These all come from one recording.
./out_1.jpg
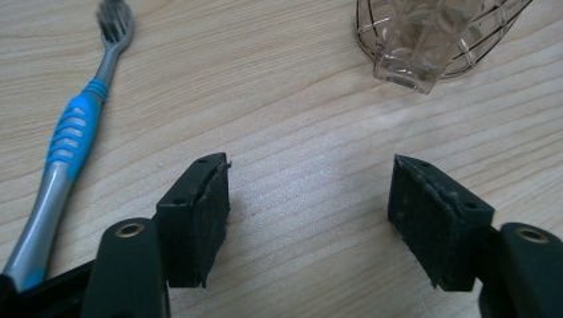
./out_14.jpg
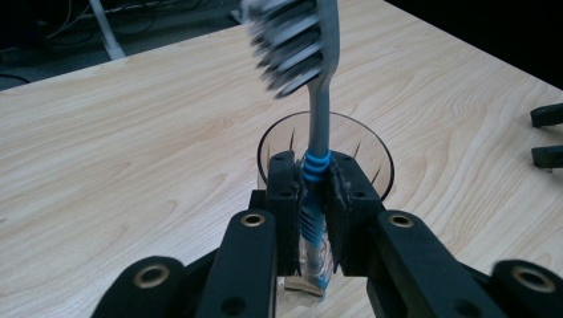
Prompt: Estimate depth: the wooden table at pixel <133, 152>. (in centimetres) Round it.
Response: 28 centimetres

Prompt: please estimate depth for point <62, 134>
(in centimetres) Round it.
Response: 29 centimetres

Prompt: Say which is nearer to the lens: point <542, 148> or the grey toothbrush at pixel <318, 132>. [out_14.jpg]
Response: The grey toothbrush at pixel <318, 132>

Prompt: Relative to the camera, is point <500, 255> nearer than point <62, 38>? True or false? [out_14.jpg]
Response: True

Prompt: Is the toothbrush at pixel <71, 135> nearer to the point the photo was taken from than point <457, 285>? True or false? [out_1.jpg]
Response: False

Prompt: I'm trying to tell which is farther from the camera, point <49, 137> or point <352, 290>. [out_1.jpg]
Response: Point <49, 137>

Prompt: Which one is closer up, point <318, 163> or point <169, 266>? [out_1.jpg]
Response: Point <169, 266>

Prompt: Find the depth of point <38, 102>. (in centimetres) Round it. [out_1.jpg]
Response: 13 centimetres

